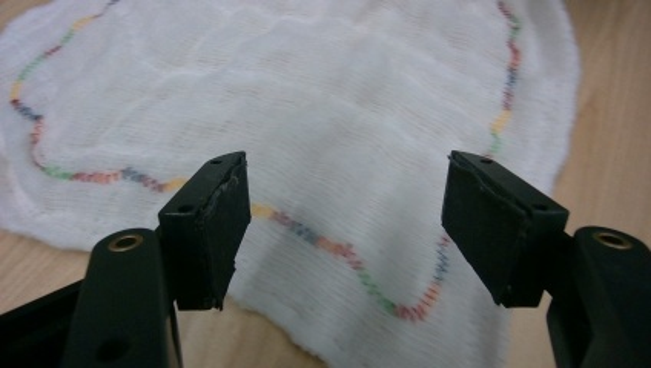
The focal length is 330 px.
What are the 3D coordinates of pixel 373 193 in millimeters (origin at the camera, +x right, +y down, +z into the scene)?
(19, 4, 135)

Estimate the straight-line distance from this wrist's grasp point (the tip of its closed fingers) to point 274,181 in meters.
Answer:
0.04

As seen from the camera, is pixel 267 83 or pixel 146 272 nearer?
pixel 146 272

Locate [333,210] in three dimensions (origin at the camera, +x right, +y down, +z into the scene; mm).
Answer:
(3, 10, 132)

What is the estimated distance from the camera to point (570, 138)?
0.489 feet

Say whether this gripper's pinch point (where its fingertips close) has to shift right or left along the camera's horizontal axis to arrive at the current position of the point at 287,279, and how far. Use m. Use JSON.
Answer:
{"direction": "left", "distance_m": 0.018}

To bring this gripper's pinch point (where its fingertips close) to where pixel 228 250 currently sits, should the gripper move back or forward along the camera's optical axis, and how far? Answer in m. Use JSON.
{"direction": "back", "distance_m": 0.022}

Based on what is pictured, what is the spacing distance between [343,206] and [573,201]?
3.75 inches

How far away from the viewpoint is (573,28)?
0.585 ft

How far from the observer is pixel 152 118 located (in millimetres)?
147

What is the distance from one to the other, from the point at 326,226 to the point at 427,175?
48mm

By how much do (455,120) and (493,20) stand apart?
0.07 meters

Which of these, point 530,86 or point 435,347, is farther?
point 530,86

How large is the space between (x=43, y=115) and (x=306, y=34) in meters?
0.13

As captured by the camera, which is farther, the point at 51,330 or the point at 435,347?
the point at 435,347

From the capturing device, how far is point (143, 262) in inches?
2.50

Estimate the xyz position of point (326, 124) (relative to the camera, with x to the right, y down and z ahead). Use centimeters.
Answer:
(0.0, -2.6, 14.8)

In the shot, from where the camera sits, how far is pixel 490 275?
0.08 m

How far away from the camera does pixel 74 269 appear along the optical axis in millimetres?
120

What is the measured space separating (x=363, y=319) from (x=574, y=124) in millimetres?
131

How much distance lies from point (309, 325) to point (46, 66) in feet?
0.56

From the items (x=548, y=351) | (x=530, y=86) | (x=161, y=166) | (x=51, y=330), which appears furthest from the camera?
(x=530, y=86)

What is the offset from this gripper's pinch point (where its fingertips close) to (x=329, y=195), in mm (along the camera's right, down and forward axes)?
(-3, 9, 26)

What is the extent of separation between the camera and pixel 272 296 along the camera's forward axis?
0.12 metres

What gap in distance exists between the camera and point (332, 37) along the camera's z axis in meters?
0.17

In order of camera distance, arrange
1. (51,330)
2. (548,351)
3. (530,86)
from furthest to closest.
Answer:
(530,86) > (548,351) > (51,330)

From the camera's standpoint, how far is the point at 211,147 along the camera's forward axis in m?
0.14
